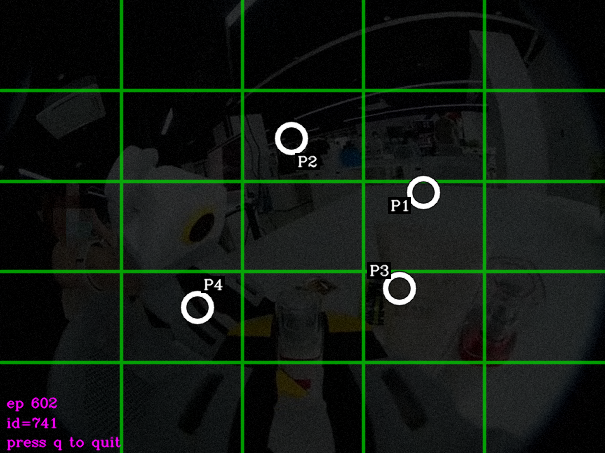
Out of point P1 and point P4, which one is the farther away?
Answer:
point P1
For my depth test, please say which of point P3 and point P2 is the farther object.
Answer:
point P2
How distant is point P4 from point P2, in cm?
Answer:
556.3 centimetres
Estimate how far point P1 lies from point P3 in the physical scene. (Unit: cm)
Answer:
89.0 centimetres
